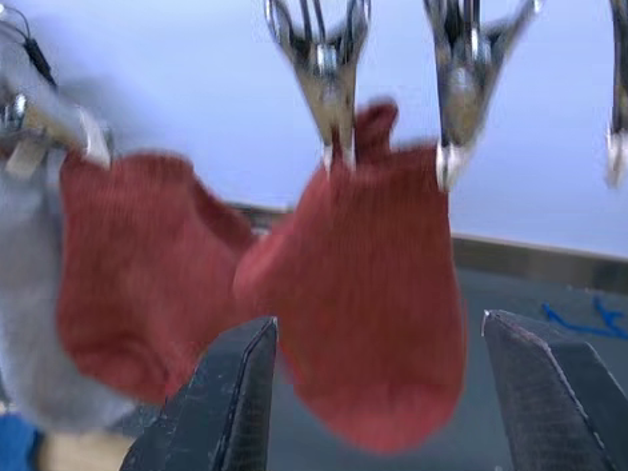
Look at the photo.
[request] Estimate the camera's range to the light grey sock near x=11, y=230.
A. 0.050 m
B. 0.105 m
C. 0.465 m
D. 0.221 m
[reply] D
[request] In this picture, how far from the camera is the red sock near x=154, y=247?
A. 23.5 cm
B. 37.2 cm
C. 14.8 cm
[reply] A
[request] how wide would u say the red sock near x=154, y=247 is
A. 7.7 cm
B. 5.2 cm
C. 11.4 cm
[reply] A
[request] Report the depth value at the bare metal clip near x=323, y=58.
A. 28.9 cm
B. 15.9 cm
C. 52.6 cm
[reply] B
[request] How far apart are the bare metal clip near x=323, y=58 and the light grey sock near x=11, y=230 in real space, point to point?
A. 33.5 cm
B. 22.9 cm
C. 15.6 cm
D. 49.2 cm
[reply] C
